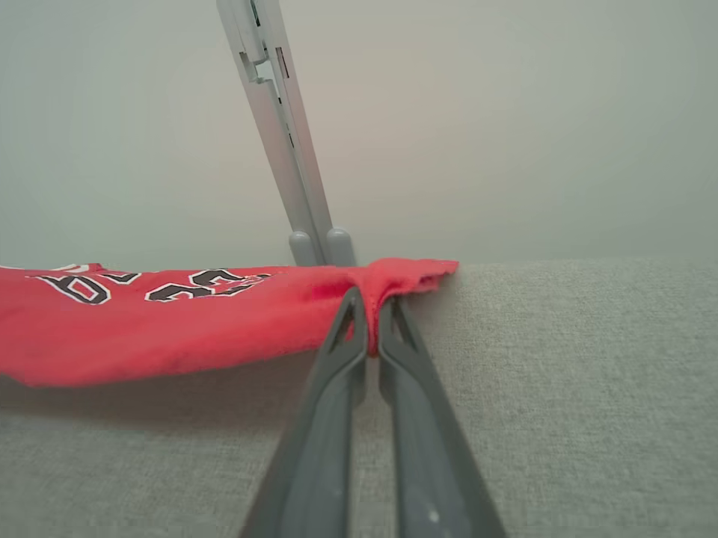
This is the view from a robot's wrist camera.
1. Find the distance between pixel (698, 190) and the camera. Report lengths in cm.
46.4
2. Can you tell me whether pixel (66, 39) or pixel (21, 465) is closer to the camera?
pixel (21, 465)
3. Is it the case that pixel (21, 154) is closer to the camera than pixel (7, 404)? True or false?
false
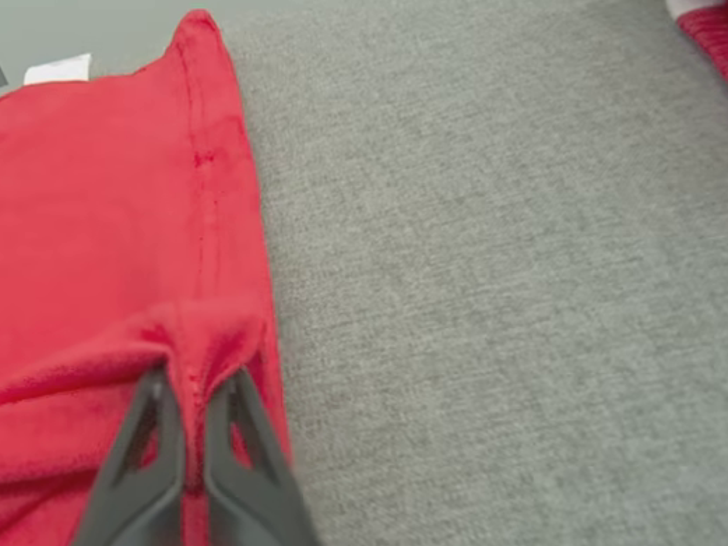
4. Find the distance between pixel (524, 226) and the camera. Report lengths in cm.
17.7
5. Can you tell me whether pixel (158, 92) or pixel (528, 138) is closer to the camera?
pixel (528, 138)
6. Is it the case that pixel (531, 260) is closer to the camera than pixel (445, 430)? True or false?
false
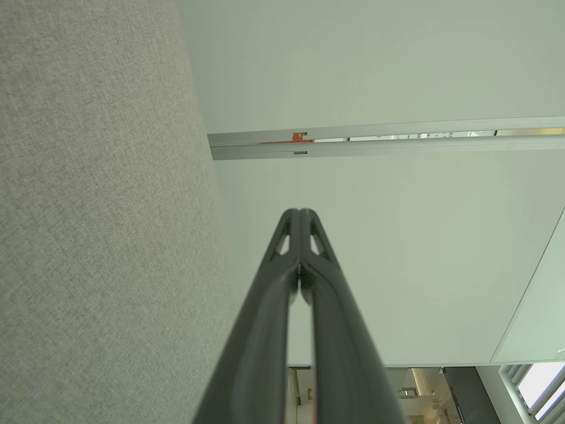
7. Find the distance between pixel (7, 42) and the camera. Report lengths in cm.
13.8
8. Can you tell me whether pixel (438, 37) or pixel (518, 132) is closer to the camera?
pixel (438, 37)
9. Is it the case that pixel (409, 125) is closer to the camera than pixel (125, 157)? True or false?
false
